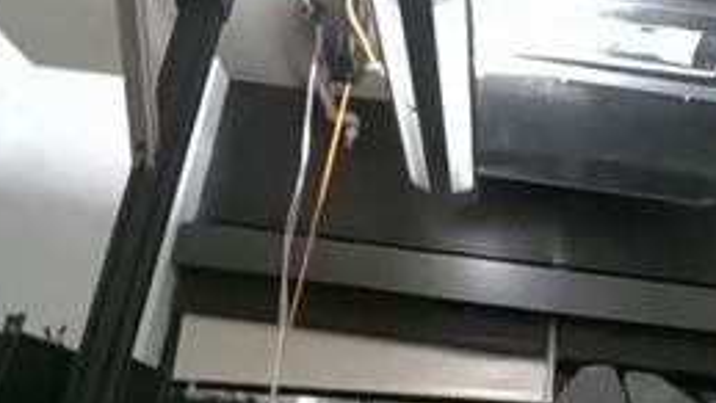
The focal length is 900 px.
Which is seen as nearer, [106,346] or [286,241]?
[106,346]

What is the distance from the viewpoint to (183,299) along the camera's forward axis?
3.886 m

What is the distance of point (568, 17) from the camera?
2.602 m

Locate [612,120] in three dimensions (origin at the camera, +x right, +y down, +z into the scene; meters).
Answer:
(0.914, -0.296, 3.141)

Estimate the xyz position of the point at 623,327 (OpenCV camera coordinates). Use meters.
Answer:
(1.118, 0.532, 3.647)

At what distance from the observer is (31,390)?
3103 mm

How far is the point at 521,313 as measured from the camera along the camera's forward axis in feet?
12.179

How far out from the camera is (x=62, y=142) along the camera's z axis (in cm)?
365.5

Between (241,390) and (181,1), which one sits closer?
(181,1)

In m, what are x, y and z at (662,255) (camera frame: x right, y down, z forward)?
(1.284, 0.226, 3.636)

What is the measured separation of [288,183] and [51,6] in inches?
42.23

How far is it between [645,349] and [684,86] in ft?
4.253

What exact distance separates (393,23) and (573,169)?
1767 millimetres

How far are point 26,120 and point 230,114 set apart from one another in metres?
0.776

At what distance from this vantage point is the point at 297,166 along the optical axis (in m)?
3.901

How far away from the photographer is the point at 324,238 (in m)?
3.814

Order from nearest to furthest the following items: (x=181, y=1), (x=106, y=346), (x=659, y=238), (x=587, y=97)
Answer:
(x=106, y=346), (x=181, y=1), (x=587, y=97), (x=659, y=238)

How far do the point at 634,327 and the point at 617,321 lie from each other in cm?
9.8

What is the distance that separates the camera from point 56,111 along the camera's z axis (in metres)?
3.685

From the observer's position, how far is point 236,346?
3.798 metres

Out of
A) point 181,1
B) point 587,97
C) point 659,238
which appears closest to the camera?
point 181,1

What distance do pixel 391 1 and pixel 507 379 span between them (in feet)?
7.214

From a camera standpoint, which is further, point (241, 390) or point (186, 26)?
point (241, 390)
